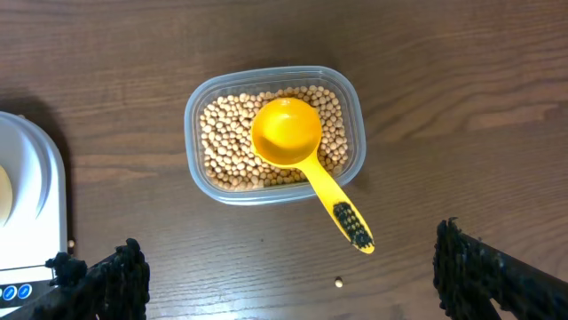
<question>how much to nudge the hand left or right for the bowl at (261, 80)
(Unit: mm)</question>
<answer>Maybe 20 mm to the left.</answer>
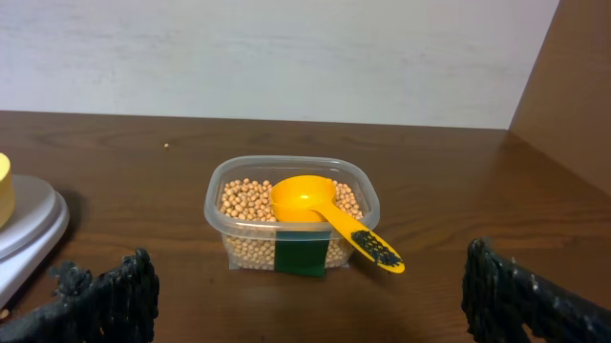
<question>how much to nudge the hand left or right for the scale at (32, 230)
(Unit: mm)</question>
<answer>Maybe 243 mm to the left.</answer>
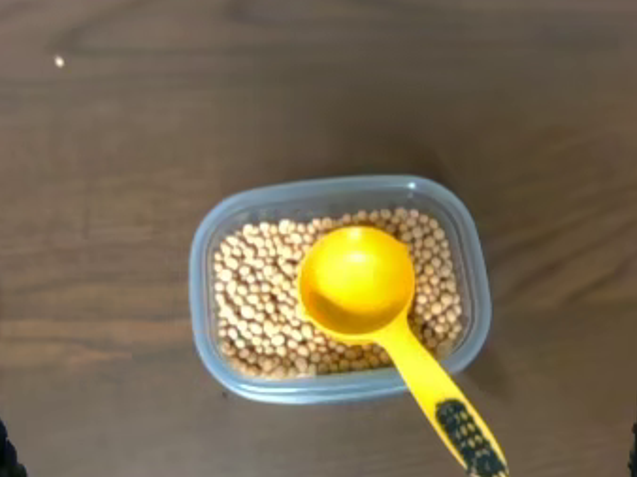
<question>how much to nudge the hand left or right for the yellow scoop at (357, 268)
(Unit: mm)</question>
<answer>Maybe 26 mm to the right.</answer>
